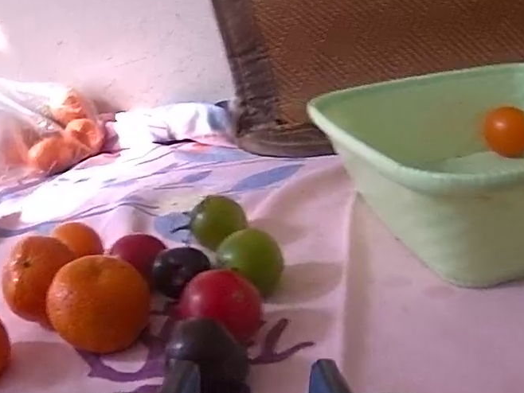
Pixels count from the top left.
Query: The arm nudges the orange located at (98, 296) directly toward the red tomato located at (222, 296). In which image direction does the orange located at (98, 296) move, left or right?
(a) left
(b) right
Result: (b) right
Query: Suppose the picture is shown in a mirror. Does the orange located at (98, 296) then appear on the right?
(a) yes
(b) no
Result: (a) yes
